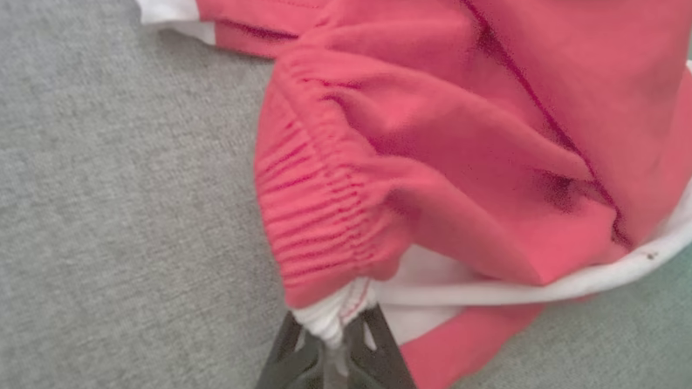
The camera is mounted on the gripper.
| viewer distance to point (65, 373) (centimetres) | 8 |
| closer one (point (40, 354), point (613, 167)) | point (40, 354) |
| point (652, 265) distance to camera (centimetres) | 14 |
| point (559, 317) z-depth (centimetres) | 15 |
| viewer distance to point (544, 205) (centimetres) | 13 |
